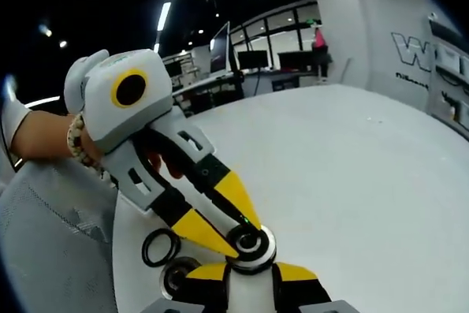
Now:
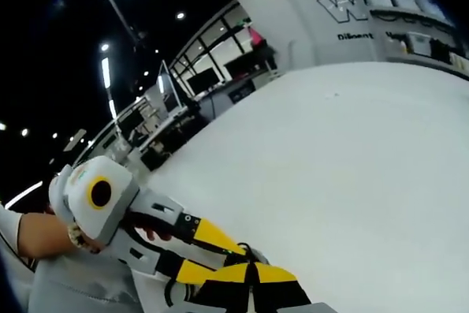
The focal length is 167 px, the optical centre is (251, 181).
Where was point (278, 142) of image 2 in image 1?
[315, 139]
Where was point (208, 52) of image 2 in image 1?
[268, 35]
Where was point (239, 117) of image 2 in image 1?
[279, 104]
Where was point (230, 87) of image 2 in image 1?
[276, 75]
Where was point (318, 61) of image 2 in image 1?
[370, 86]
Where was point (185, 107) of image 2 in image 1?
[231, 73]
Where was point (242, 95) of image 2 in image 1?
[284, 87]
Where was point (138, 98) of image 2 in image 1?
[184, 51]
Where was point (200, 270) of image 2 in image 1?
[204, 227]
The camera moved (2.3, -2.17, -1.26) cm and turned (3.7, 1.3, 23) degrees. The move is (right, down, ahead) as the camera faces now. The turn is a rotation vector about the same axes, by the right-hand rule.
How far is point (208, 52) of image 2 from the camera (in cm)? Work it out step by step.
In image 1: (268, 35)
Lens distortion: too large to triangulate
Estimated depth: about 300.2 cm
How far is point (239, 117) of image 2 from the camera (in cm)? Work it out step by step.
In image 1: (279, 104)
Lens distortion: too large to triangulate
Estimated depth: about 51.7 cm
